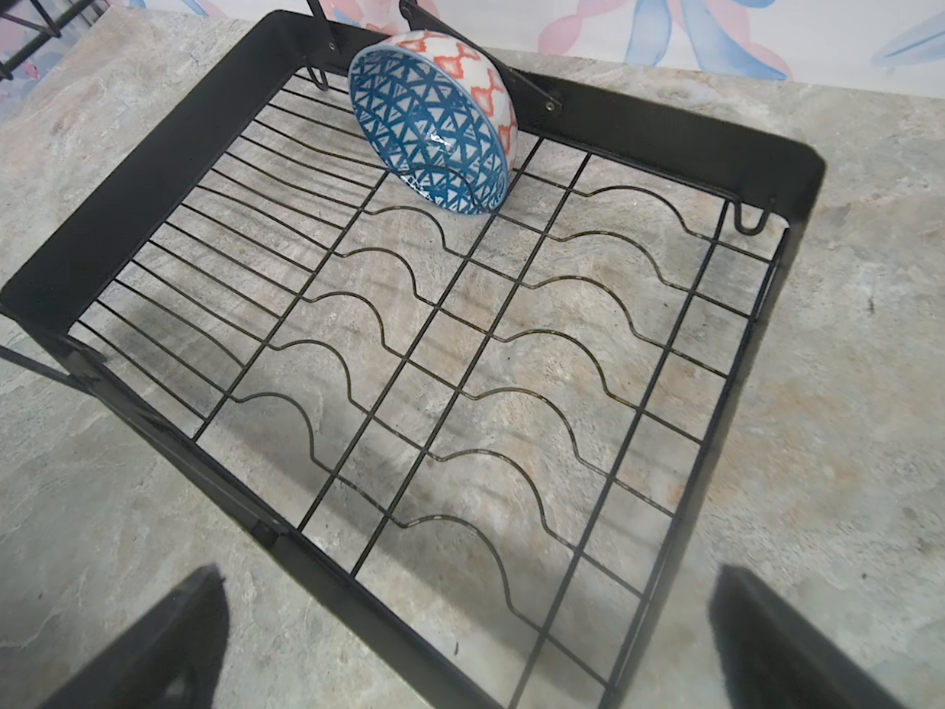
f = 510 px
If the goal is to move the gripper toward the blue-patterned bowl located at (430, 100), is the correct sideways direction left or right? left
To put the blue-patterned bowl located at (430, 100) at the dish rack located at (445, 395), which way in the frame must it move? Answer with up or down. down
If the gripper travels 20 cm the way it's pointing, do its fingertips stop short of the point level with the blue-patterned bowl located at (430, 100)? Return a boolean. True
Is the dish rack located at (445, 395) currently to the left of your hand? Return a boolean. True
